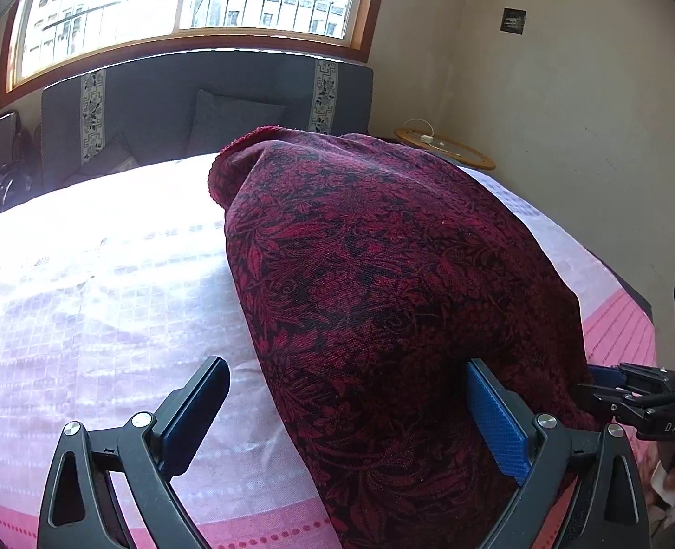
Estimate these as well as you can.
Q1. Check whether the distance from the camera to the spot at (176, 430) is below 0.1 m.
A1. yes

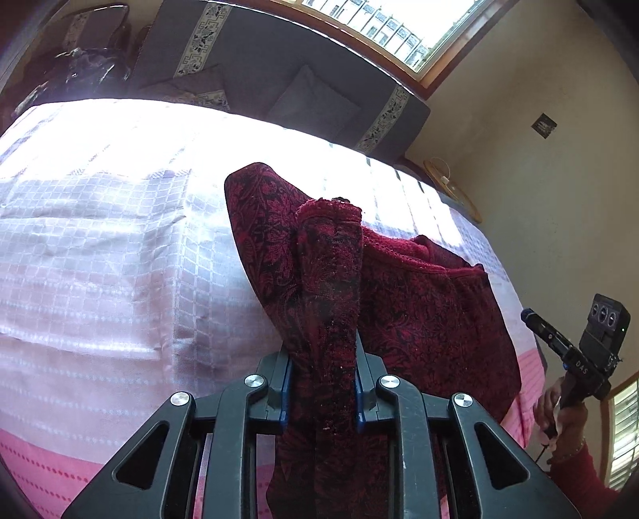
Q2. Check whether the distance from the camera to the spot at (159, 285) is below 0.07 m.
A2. no

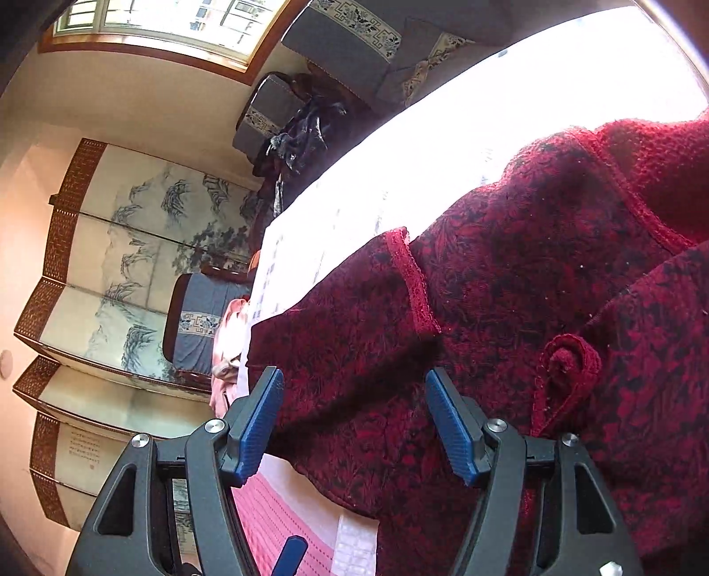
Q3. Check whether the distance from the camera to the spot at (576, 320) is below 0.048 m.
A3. no

